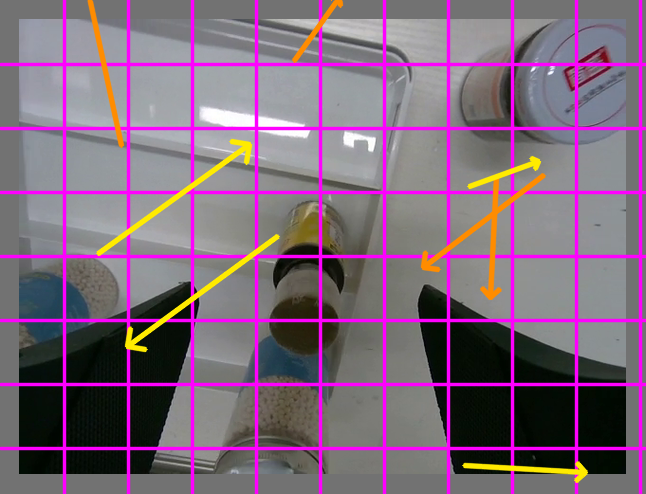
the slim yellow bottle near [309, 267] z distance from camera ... 16.6 centimeters
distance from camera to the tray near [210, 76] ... 25.5 centimeters
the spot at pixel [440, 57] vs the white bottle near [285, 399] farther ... the spot at pixel [440, 57]
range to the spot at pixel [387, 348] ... 32.6 centimeters
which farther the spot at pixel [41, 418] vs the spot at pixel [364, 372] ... the spot at pixel [364, 372]
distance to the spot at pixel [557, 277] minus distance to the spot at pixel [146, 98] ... 4.4 centimeters
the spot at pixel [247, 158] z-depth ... 27.2 centimeters
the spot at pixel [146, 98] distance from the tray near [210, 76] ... 4.8 centimeters
